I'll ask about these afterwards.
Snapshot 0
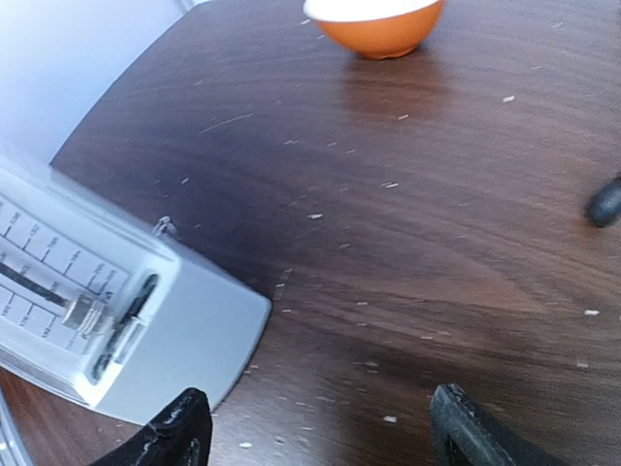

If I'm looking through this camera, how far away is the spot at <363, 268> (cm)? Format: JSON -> {"estimate_cm": 16.7}
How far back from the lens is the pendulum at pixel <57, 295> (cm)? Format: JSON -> {"estimate_cm": 9.5}
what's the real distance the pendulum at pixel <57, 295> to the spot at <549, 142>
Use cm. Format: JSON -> {"estimate_cm": 26.5}
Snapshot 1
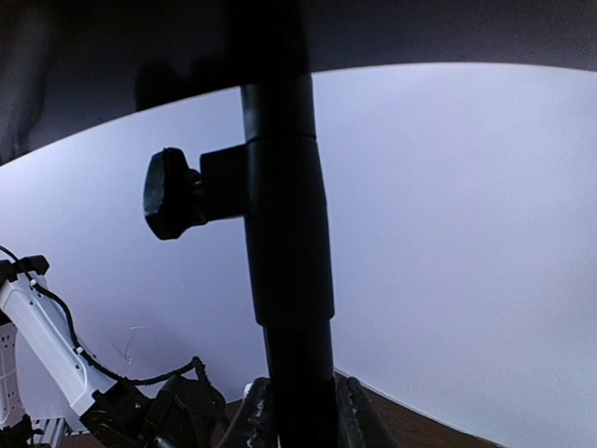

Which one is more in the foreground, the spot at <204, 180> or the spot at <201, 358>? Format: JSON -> {"estimate": "spot at <204, 180>"}
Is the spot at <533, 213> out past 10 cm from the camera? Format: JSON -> {"estimate": true}
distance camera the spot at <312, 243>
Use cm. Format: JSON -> {"estimate_cm": 7.6}
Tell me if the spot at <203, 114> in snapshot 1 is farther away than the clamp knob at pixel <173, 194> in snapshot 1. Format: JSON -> {"estimate": true}
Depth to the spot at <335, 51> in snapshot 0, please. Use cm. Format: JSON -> {"estimate_cm": 27.7}
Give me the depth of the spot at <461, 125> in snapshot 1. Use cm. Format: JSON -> {"estimate_cm": 44.2}
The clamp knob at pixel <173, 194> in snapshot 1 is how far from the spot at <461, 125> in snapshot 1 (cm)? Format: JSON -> {"estimate_cm": 48.5}
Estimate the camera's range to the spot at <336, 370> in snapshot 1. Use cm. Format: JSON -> {"estimate_cm": 77.8}
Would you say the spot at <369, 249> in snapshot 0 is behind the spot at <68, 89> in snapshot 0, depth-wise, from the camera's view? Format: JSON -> {"estimate": false}
